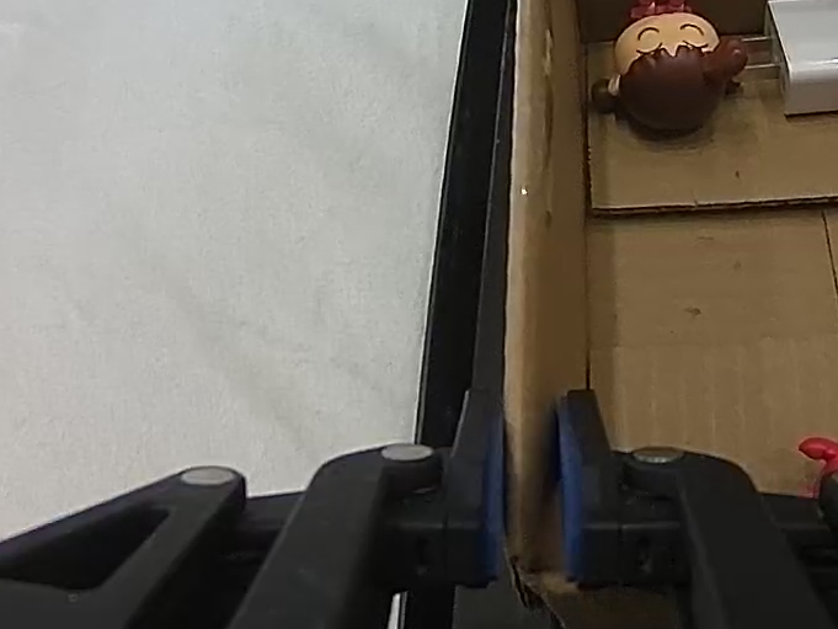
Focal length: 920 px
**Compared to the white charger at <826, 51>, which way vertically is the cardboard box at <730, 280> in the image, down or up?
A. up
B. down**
B.

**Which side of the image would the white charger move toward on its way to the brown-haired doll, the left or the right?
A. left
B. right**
A.

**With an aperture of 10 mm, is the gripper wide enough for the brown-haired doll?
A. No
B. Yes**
A.

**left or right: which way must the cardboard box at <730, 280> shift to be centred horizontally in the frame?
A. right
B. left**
B.

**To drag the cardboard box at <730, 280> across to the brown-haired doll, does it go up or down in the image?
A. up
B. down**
A.

